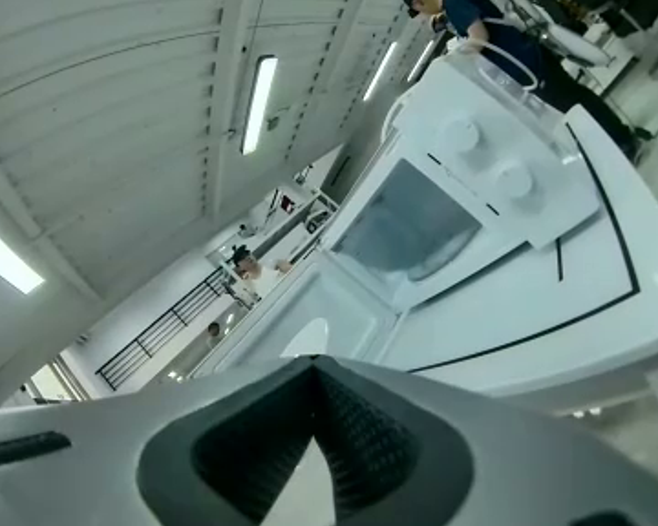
How far into the scene is the surface at column 439, row 92, counting from the camera? A rough figure will do. Answer in a sentence. Answer: Relative to the camera, the surface at column 439, row 92 sits at a depth of 24 centimetres.
How far into the scene is the surface at column 311, row 97, counting from the camera? A rough figure will do. Answer in a sentence. Answer: Relative to the camera, the surface at column 311, row 97 sits at a depth of 345 centimetres.
How far into the scene is the surface at column 311, row 59, counting from the camera? A rough figure will do. Answer in a sentence. Answer: Relative to the camera, the surface at column 311, row 59 sits at a depth of 288 centimetres.
How far into the scene is the surface at column 201, row 88, counting from the camera? A rough figure will do. Answer in a sentence. Answer: Relative to the camera, the surface at column 201, row 88 sits at a depth of 200 centimetres.
How far into the scene is the surface at column 92, row 101, counting from the camera? A rough figure will do. Answer in a sentence. Answer: Relative to the camera, the surface at column 92, row 101 sits at a depth of 126 centimetres.
How far into the scene is the surface at column 178, row 232, counting from the camera? A rough figure will do. Answer in a sentence. Answer: Relative to the camera, the surface at column 178, row 232 sits at a depth of 331 centimetres.
Looking at this photo, what's the depth of the surface at column 170, row 358? A rough figure will do. Answer in a sentence. Answer: From the viewpoint of this photo, the surface at column 170, row 358 is 482 centimetres away.
What's the straight distance from the surface at column 439, row 92 over to the surface at column 170, row 358? A rough figure will do. Answer in a sentence. Answer: Measured in 3D, the distance from the surface at column 439, row 92 to the surface at column 170, row 358 is 594 centimetres.
